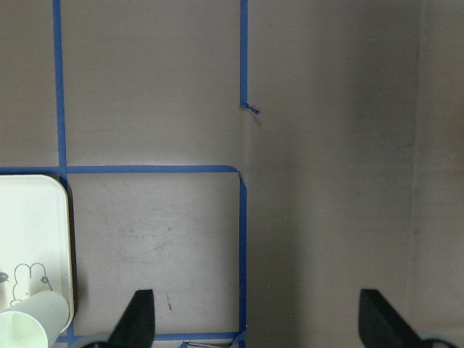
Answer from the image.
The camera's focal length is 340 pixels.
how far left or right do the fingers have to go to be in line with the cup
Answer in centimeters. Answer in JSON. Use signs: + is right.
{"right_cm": -22.8}
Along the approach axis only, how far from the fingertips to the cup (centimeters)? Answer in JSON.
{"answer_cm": 21.0}
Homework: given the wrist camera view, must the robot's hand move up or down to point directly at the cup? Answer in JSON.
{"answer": "down"}
